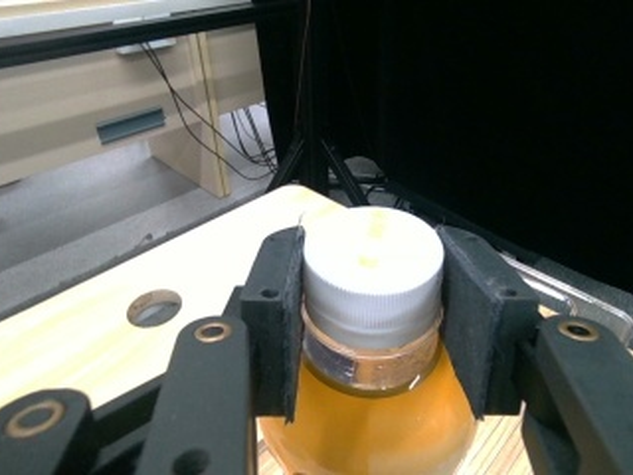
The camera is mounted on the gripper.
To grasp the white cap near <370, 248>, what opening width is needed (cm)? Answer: Around 2.8 cm, I'd say.
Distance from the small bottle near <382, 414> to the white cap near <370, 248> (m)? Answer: Looks like 0.035 m.
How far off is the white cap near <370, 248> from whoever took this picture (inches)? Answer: 3.7 in.
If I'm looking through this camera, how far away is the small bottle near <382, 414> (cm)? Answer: That's 8.9 cm.
